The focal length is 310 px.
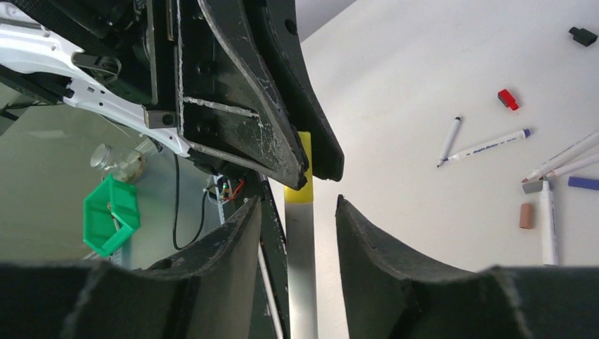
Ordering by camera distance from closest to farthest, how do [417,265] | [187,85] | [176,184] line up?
[417,265] → [187,85] → [176,184]

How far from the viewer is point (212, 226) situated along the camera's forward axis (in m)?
0.65

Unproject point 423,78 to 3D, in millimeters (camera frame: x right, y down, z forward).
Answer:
(211, -159, 527)

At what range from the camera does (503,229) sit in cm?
38.3

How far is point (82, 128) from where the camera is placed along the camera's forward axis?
157.0 cm

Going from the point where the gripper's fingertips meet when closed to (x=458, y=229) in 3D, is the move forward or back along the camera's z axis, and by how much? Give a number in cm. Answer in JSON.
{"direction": "forward", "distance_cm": 26.0}

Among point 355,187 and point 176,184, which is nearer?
point 355,187

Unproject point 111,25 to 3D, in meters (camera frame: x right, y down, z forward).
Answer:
(-0.122, -0.092, 0.193)

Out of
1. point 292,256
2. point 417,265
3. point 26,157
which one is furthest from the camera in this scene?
point 26,157

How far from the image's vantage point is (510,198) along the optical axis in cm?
39.2

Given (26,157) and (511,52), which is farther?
(26,157)

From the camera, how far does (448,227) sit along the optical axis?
16.44 inches

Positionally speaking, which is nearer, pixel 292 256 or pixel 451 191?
pixel 292 256

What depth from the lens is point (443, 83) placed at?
1.650 feet

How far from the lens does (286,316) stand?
0.49 meters

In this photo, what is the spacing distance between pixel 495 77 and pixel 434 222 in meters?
0.25

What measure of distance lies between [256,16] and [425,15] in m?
0.54

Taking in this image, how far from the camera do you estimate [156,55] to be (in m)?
0.15

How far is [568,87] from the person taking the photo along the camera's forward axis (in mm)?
407

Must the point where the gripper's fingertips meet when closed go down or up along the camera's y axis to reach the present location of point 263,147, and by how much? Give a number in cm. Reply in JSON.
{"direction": "up", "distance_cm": 2.6}

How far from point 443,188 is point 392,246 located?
1.291ft

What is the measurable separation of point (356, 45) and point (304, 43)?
14.9 cm

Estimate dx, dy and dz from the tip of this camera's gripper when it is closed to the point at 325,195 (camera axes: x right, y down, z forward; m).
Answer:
(0.044, 0.029, 0.388)

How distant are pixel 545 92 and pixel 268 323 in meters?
0.54

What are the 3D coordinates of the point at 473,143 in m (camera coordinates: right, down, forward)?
(0.251, -0.039, 0.442)

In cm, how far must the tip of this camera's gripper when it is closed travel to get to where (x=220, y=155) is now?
4.6

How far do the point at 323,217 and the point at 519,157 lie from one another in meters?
0.30
